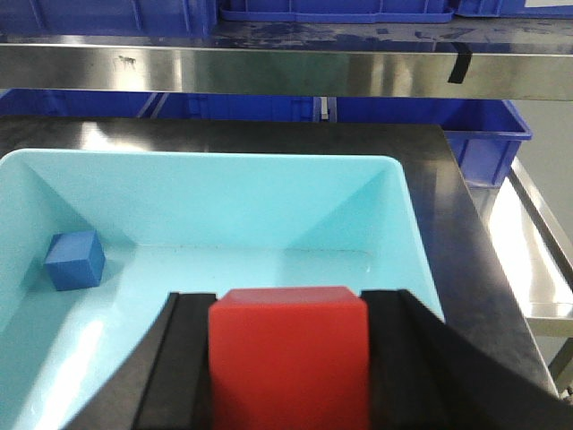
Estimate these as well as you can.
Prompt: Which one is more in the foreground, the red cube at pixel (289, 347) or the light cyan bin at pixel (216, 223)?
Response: The red cube

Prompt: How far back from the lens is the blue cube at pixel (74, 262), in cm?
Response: 35.2 centimetres

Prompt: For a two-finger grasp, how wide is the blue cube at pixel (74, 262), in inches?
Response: 1.9 inches

